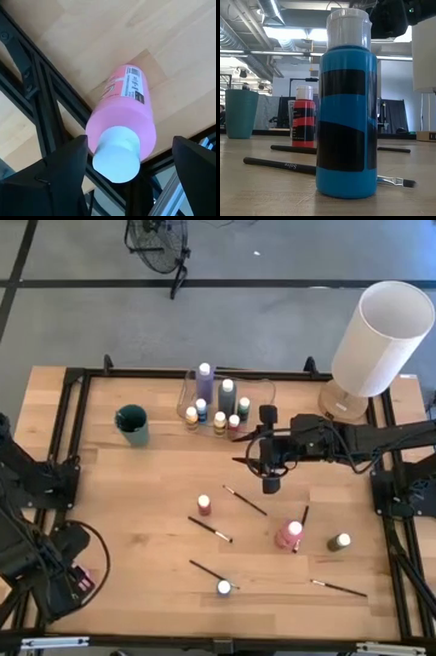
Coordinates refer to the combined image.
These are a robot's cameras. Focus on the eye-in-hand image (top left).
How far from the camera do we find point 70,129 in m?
0.288

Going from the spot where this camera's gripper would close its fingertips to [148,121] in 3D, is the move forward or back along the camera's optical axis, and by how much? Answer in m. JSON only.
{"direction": "forward", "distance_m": 0.019}

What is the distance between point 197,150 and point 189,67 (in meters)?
0.182

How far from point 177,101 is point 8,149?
0.929ft

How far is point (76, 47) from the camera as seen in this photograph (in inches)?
9.71

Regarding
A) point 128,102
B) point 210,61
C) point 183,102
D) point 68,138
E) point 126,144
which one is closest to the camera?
point 126,144

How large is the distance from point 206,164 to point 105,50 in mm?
199

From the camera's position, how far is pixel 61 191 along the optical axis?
67 mm

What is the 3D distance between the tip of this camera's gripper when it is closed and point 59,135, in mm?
99

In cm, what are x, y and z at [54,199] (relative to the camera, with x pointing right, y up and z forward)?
(-1.7, -3.0, 6.3)

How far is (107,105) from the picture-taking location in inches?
5.12

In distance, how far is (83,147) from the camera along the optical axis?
9.3cm

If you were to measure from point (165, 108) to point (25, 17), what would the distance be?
0.214m

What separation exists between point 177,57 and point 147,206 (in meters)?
0.192

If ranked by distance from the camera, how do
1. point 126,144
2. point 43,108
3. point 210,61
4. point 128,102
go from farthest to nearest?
point 210,61, point 43,108, point 128,102, point 126,144

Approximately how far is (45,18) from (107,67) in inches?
3.75

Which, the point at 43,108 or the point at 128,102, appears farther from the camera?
the point at 43,108

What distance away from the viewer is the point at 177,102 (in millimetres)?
261

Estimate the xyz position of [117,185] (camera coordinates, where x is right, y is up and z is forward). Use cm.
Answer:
(1.6, -12.4, 30.8)

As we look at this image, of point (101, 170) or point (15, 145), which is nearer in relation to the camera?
point (101, 170)

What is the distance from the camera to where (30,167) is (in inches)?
2.66

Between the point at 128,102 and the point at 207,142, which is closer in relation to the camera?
the point at 128,102

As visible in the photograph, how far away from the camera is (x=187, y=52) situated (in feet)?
0.765

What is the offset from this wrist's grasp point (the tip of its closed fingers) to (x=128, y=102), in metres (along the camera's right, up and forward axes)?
(0.002, 0.024, 0.022)

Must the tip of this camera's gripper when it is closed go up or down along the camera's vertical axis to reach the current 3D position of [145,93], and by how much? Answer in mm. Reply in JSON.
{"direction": "up", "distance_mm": 32}

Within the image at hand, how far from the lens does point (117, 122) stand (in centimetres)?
12.6

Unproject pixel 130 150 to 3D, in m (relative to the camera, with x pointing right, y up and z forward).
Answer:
(0.012, -0.023, 0.106)
